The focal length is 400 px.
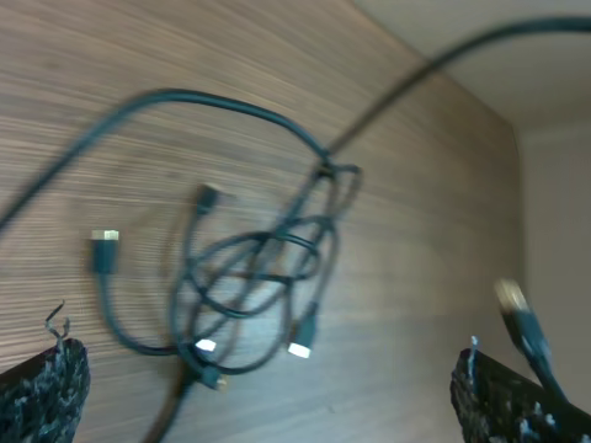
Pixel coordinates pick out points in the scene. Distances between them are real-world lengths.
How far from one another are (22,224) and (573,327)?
984mm

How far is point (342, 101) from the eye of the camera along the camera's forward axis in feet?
1.527

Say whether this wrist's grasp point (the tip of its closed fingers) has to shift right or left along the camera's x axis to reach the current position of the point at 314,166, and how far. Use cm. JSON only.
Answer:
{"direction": "right", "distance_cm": 2.5}

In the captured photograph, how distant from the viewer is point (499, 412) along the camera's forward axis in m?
0.079

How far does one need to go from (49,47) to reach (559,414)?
1.002ft

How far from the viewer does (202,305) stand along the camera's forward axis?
0.313 m

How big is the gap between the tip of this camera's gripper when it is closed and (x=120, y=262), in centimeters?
20.9

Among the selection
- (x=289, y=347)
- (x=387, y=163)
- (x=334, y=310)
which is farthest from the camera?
(x=387, y=163)

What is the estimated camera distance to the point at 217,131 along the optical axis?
0.336m

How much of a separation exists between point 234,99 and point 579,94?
0.705 metres

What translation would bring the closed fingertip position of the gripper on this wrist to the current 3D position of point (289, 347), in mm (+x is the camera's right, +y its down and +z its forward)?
(0, 86, 284)

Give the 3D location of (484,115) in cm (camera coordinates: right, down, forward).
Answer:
(36.4, -20.6, 78.7)

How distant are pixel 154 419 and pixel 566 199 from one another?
0.925m

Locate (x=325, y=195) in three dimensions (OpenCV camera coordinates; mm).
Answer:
(32, -28, 432)

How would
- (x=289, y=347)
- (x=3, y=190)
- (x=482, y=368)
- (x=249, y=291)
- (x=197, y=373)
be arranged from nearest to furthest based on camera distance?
(x=482, y=368), (x=3, y=190), (x=197, y=373), (x=249, y=291), (x=289, y=347)

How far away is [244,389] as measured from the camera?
0.338 m

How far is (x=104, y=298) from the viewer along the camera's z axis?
0.260 metres

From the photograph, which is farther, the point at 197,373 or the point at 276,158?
the point at 276,158

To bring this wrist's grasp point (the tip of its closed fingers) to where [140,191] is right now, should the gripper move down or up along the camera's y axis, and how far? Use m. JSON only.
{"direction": "up", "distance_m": 0.056}

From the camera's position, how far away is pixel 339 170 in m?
0.451

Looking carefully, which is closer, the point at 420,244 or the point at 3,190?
the point at 3,190

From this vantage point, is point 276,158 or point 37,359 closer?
point 37,359

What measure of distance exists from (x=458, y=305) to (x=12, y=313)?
1.995 feet

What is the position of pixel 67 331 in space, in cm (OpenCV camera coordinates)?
(-14.3, 6.9, 24.2)

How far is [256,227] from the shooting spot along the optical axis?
0.359 metres

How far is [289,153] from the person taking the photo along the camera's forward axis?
397 millimetres

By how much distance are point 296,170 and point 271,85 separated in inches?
3.36
